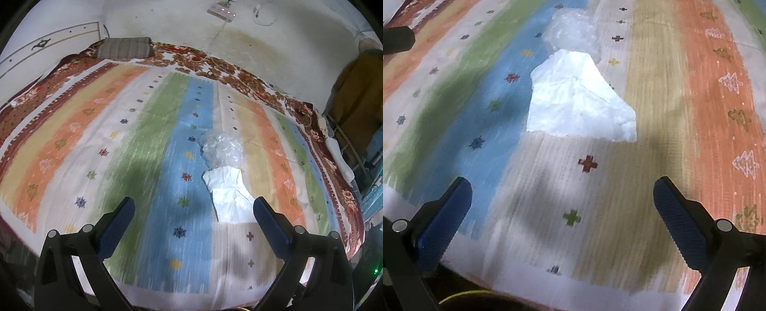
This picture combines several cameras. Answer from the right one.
From the camera's viewpoint, the farther of the spot at column 737, row 52 and the striped bedspread at pixel column 674, row 123 is the spot at column 737, row 52.
Of the spot at column 632, row 202 and the spot at column 499, row 123, the more distant from the viewpoint is the spot at column 499, row 123.
From the lens, the crumpled white paper at pixel column 577, row 101 is about 0.27 meters away.
Between the spot at column 390, row 197 and the spot at column 748, row 179, the one that lies farther from the camera is the spot at column 390, row 197.
The distance separating the striped bedspread at pixel column 674, row 123 and the spot at column 632, row 202 is roughly 0.11 meters.
